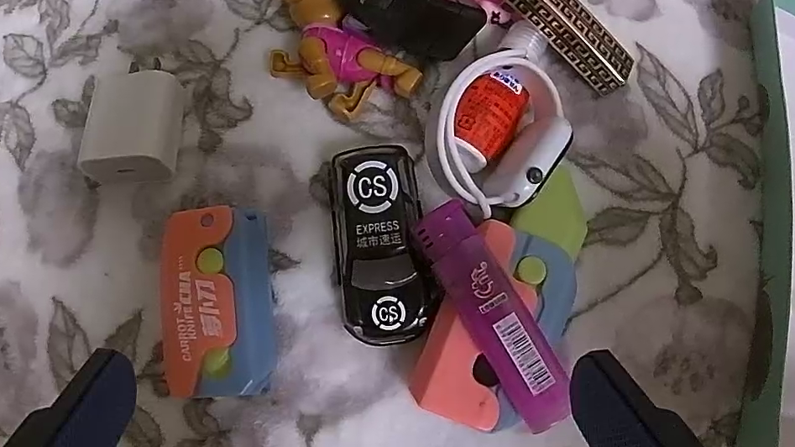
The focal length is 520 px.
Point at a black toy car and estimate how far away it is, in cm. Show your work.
Position in the image: (378, 241)
Edges: (365, 147), (397, 345)
Size in the image = sqrt((397 - 365)^2 + (345 - 147)^2) = 201 px
Real size: about 7.0 cm
Distance = focal length * real size / size in the image = 520 * 7.0 / 201 = 18.1 cm
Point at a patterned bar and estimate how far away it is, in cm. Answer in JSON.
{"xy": [558, 18], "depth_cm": 19.0}
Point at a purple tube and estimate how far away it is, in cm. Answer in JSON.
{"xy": [491, 310], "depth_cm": 15.4}
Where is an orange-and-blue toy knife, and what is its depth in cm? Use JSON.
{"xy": [214, 302], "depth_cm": 17.5}
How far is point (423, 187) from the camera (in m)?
0.203
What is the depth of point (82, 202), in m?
0.217
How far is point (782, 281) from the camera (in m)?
0.147
